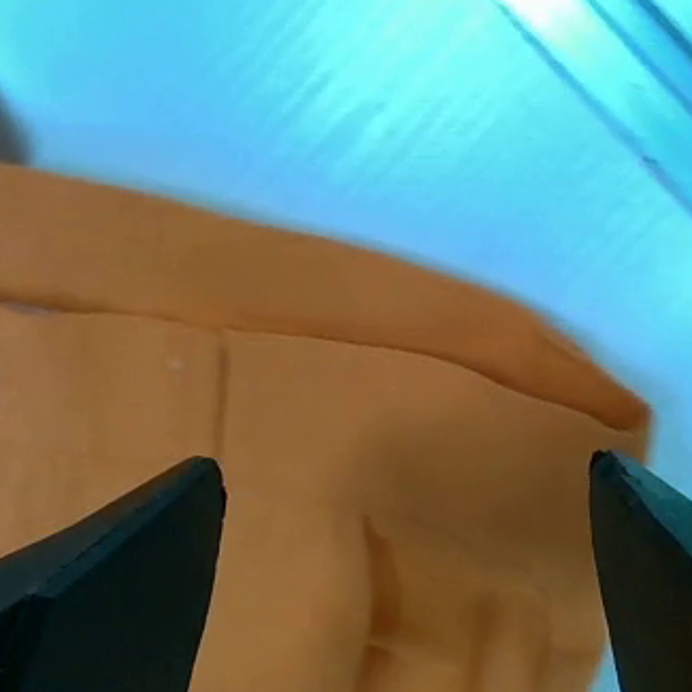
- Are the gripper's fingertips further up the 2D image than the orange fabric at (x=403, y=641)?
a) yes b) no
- a
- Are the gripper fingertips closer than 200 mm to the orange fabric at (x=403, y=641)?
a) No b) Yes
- b
